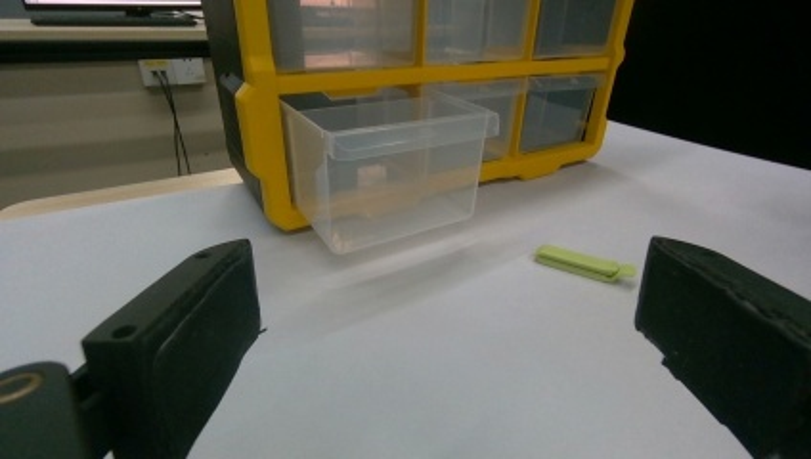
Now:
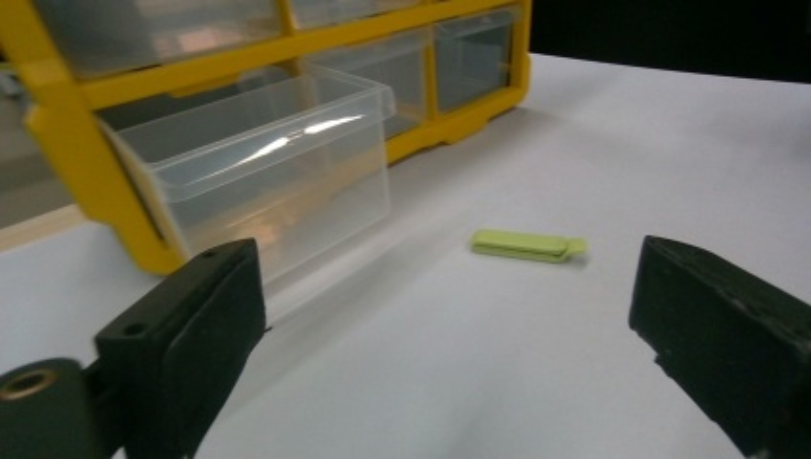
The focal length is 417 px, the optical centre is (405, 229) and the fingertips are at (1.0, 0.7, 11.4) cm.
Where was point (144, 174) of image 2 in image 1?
[324, 138]
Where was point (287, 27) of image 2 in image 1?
[420, 59]
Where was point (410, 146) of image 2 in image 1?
[489, 174]
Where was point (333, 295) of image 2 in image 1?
[410, 273]
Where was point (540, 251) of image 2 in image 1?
[595, 269]
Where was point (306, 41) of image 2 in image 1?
[430, 73]
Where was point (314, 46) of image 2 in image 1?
[435, 78]
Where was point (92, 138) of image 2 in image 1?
[274, 114]
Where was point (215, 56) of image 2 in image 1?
[361, 72]
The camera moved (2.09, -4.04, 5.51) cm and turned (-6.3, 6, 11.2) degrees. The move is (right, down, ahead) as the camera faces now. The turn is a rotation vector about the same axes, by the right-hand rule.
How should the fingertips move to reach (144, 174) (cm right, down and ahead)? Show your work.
In image 1: (324, 138)
Lens distortion: small
Without the rotation = (324, 138) rotated by (6.3, -6, -11.2) degrees = (253, 109)
Parallax in x = 253 - 144 = 109 px
Pixels from centre = 253 - 405 = -152 px
Depth = (focal length * move right - pixels from centre * move ahead) / parallax = (417 * 2.09 - (-152) * 5.51) / 109 = (871.53 - (-837.52)) / 109 = 1709.05 / 109 = 15.7 cm
Right of the camera = (x - centre x) * depth / focal length = (144 - 405) * 15.7 / 417 = -9.8 cm
Down from the camera = (y - centre y) * depth / focal length = (174 - 229) * 15.7 / 417 = -2.1 cm
Offset = (right, down, depth) - fingertips = (-9.8, -2.1, 15.7) - (1.0, 0.7, 11.4) = (-10.8, -2.8, 4.3) cm
Would closing now pinch that exact spot? no
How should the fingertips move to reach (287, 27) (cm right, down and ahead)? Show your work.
In image 1: (420, 59)
Lens distortion: small
Without the rotation = (420, 59) rotated by (6.3, -6, -11.2) degrees = (336, 7)
Parallax in x = 336 - 287 = 49 px
Pixels from centre = 336 - 405 = -69 px
Depth = (focal length * move right - pixels from centre * move ahead) / parallax = (417 * 2.09 - (-69) * 5.51) / 49 = (871.53 - (-380.19)) / 49 = 1251.72 / 49 = 25.5 cm
Right of the camera: about -7.3 cm
Down from the camera: about -12.5 cm
Offset = (right, down, depth) - fingertips = (-7.3, -12.5, 25.5) - (1.0, 0.7, 11.4) = (-8.3, -13.2, 14.1) cm
Would closing now pinch that exact spot? no
